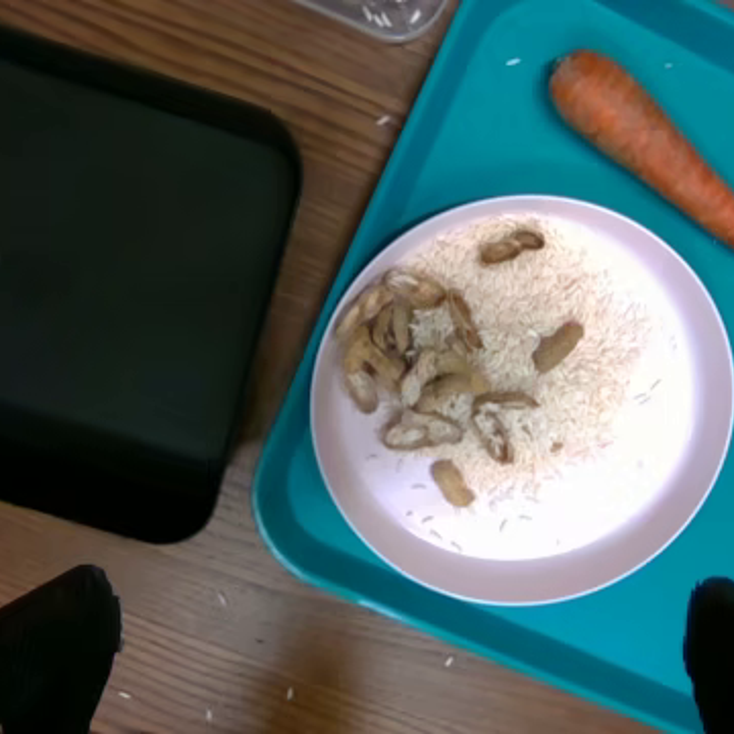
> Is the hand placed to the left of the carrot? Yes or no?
yes
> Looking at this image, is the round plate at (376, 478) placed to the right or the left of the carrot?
left
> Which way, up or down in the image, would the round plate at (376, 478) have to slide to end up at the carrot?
up
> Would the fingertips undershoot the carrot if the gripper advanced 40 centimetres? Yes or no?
no
